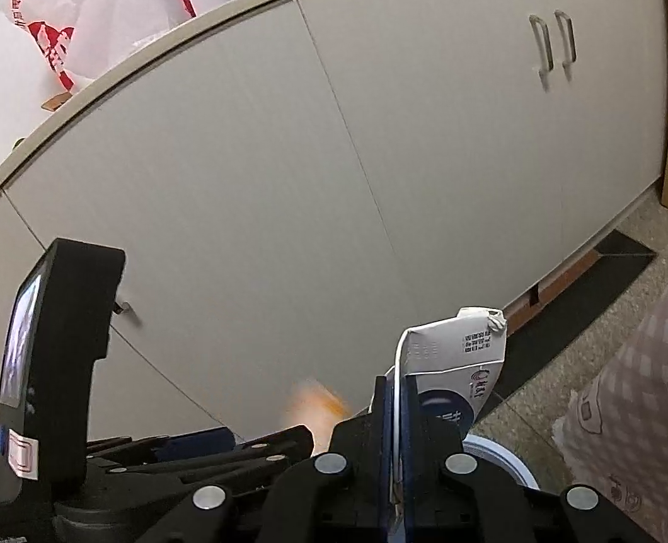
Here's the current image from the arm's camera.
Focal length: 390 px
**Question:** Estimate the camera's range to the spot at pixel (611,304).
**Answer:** 72.4 cm

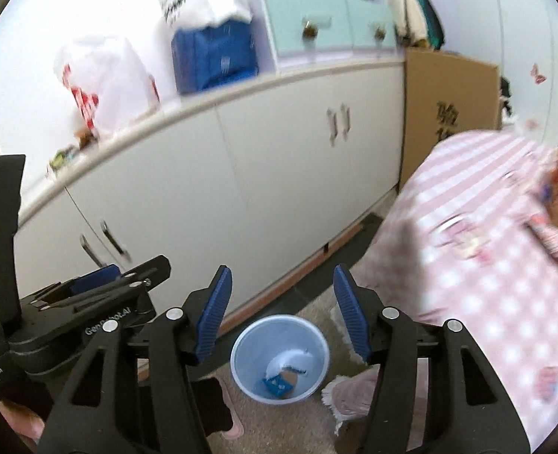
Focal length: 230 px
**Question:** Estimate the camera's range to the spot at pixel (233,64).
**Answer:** 54.0 cm

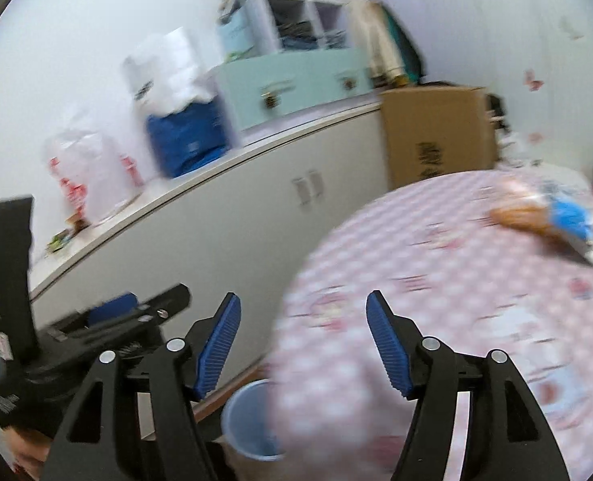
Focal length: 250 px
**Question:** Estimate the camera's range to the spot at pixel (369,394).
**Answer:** 14.1 cm

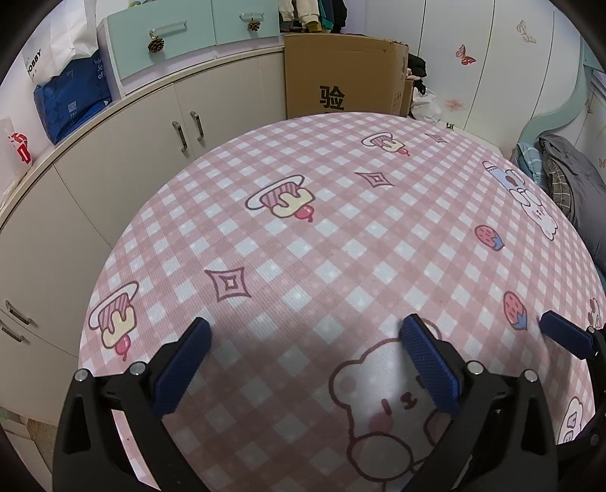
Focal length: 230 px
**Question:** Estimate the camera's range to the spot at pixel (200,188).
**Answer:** 18.3 cm

